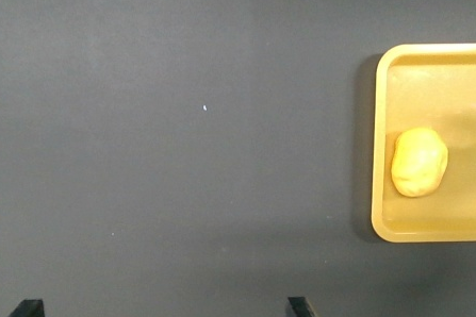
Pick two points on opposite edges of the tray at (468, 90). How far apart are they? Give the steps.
True span ~ 26.3 cm
Edges: (450, 45), (450, 240)
Span in the image = 240 - 45 = 195 px
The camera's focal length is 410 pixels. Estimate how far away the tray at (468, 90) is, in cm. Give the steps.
Depth = focal length * true span / span in the image = 410 * 26.3 / 195 = 55.3 cm
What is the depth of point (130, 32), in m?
0.554
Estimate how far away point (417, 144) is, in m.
0.537
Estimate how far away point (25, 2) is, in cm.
55.0
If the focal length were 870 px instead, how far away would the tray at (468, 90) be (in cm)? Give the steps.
Depth = focal length * true span / span in the image = 870 * 26.3 / 195 = 117.3 cm
